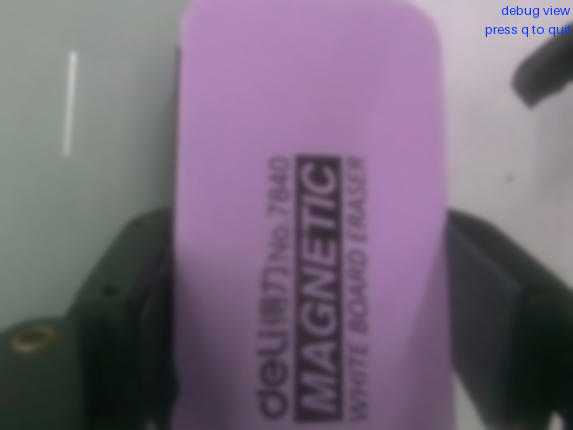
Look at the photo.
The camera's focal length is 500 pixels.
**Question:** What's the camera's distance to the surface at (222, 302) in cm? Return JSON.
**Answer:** {"result_cm": 7.6}

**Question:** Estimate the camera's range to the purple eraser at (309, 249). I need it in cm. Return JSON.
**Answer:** {"result_cm": 7.9}

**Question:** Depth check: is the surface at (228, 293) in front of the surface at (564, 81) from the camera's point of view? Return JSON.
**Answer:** {"result": true}

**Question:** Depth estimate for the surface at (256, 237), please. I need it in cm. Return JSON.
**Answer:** {"result_cm": 7.8}

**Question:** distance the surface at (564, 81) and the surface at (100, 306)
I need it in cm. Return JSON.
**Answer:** {"result_cm": 24.0}

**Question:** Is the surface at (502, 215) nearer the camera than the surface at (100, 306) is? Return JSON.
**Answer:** {"result": false}

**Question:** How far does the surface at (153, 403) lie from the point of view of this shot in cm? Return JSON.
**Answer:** {"result_cm": 6.8}

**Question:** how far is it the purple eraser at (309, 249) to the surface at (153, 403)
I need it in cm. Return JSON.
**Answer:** {"result_cm": 3.2}

